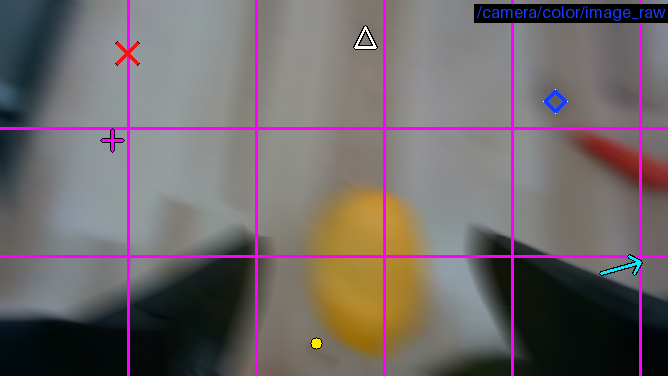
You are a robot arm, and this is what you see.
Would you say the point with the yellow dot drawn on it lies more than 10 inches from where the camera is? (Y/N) N
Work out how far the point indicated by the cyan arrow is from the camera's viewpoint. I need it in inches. ~7.5 inches
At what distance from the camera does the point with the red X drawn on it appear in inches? ~8.9 inches
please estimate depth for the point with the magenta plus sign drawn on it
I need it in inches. ~8.3 inches
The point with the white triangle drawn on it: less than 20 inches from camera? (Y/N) Y
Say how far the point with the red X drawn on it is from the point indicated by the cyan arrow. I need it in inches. ~13.4 inches
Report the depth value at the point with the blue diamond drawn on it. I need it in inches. ~8.5 inches
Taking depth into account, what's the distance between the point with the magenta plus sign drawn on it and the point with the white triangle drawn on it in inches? ~6.9 inches
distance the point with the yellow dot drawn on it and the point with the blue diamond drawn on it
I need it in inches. ~8.2 inches
